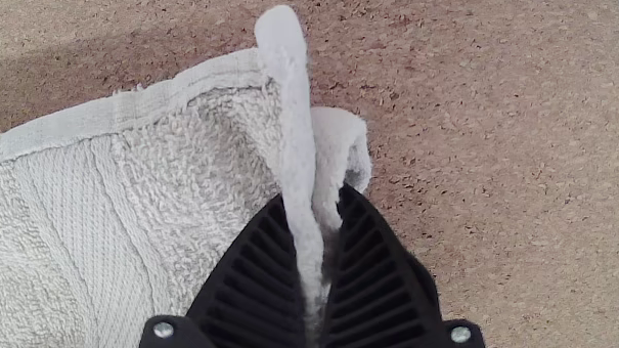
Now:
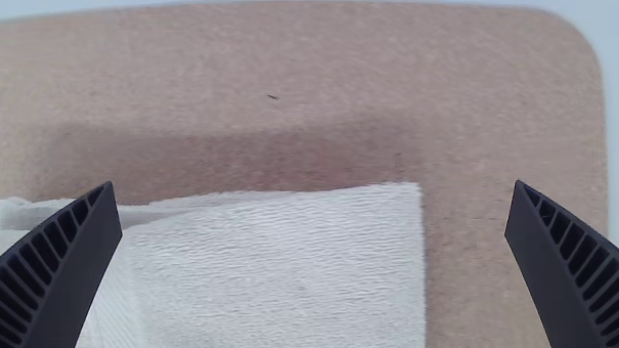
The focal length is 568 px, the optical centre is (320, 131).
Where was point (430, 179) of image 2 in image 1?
[178, 20]
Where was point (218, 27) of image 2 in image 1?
out of view
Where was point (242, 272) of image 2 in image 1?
out of view
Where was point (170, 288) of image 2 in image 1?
out of view
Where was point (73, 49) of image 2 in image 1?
out of view
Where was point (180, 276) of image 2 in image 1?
out of view
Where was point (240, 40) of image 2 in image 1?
out of view
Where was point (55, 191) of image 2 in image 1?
out of view
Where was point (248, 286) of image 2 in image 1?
out of view
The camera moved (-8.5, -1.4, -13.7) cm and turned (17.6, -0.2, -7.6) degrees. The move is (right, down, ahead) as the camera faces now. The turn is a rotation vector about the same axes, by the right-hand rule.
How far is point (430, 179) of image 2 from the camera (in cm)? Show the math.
Match in image 1: (178, 20)
Lens distortion: too large to triangulate
Depth ≈ 26.9 cm
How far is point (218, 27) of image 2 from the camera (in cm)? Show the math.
Match in image 1: out of view, so can't triangulate
Depth ≈ 30.1 cm
